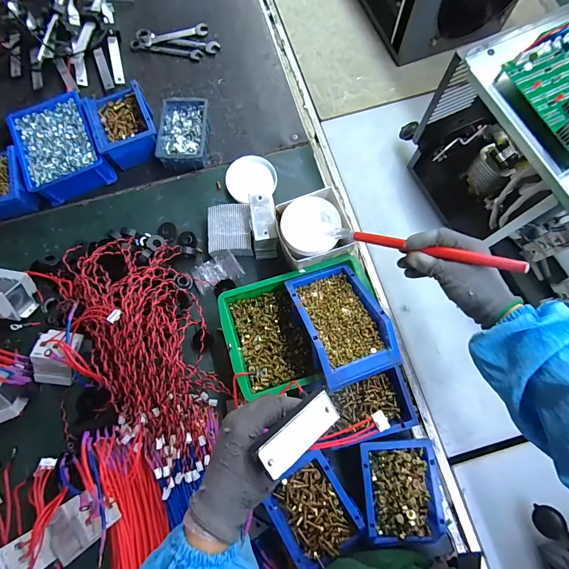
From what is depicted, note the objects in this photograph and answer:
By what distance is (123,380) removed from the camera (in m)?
0.500

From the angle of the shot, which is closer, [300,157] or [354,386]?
[354,386]

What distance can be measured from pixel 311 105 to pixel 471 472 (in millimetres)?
776

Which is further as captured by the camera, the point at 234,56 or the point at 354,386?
the point at 234,56

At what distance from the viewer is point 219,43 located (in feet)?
2.474

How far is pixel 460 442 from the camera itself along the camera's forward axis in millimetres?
550

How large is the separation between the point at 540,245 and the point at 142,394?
2.175ft

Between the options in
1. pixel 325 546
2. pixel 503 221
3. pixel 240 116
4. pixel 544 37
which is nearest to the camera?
pixel 544 37

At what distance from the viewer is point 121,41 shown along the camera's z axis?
755 millimetres

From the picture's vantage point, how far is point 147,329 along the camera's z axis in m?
0.503

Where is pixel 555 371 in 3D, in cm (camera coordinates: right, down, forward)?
(25.5, 8.1, 30.6)

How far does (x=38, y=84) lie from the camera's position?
0.721 m

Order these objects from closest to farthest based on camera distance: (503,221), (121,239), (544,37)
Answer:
1. (544,37)
2. (503,221)
3. (121,239)

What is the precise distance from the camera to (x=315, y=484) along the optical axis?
46.7 centimetres

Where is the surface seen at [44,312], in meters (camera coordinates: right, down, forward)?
(-0.436, 0.051, 0.592)

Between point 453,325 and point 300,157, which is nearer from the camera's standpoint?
point 453,325

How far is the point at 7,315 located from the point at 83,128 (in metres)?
0.381

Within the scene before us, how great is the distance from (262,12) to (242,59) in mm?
146

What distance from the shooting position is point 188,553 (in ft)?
0.885

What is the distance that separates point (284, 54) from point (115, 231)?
1.825ft

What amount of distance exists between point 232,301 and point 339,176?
347 mm

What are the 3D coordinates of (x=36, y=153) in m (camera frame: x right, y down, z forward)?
(-0.482, -0.254, 0.634)

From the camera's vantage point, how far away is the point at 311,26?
77.1 centimetres
